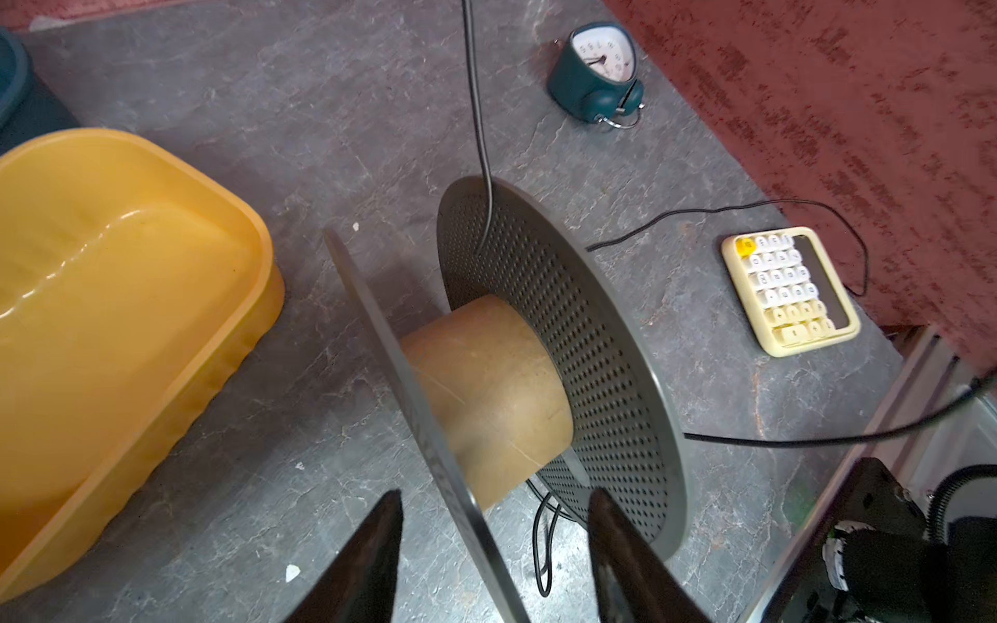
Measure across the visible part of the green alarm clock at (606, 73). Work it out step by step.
True size ≈ 8.9 cm
Opposite edges: (555, 64), (639, 80)
Size in the image = √((639 - 555)² + (80 - 64)²) = 86 px
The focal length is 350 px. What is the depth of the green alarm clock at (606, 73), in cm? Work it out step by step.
Depth = focal length × true size / size in the image = 350 × 8.9 / 86 = 36.2 cm
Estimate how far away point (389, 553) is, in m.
0.083
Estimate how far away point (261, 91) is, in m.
0.331
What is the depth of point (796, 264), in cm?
38.4
